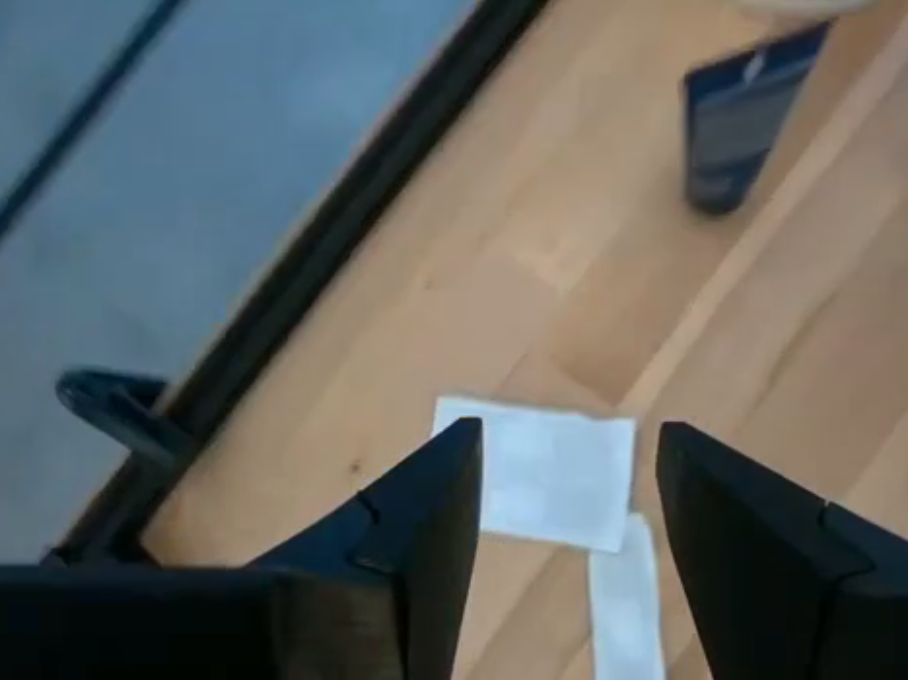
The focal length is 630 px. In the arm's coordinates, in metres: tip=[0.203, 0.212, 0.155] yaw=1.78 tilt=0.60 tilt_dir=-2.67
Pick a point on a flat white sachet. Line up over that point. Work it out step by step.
Flat white sachet: pixel (553, 475)
Spot straight below the gripper: (604, 468)
Error right in the image ~ -0.023 m
Error up in the image ~ -0.002 m
Image right, in the arm's axes = (cos(yaw), sin(yaw)) = (cos(1.78), sin(1.78)) = (-0.208, 0.978)
Image up, in the arm's axes = (-sin(yaw), cos(yaw)) = (-0.978, -0.208)
Move = error right * image right + error up * image up = -0.023 * (-0.208, 0.978) + (-0.002) * (-0.978, -0.208) = (0.007, -0.022) m
New position = tip + move = (0.203, 0.212) + (0.007, -0.022) = (0.210, 0.190) m
Distance to move = sqrt(0.007**2 + (-0.022)**2) = 0.023 m
Lined up before the move (within 0.02 m)? 0.023 >= 0.02, so no
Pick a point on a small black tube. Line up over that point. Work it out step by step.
Small black tube: pixel (745, 123)
Spot straight below the gripper: (604, 468)
Error right in the image ~ 0.055 m
Error up in the image ~ 0.113 m
Image right, in the arm's axes = (cos(yaw), sin(yaw)) = (cos(1.78), sin(1.78)) = (-0.208, 0.978)
Image up, in the arm's axes = (-sin(yaw), cos(yaw)) = (-0.978, -0.208)
Move = error right * image right + error up * image up = 0.055 * (-0.208, 0.978) + 0.113 * (-0.978, -0.208) = (-0.122, 0.030) m
New position = tip + move = (0.203, 0.212) + (-0.122, 0.030) = (0.081, 0.242) m
Distance to move = sqrt((-0.122)**2 + 0.030**2) = 0.126 m
Lined up before the move (within 0.02 m)? 0.126 >= 0.02, so no
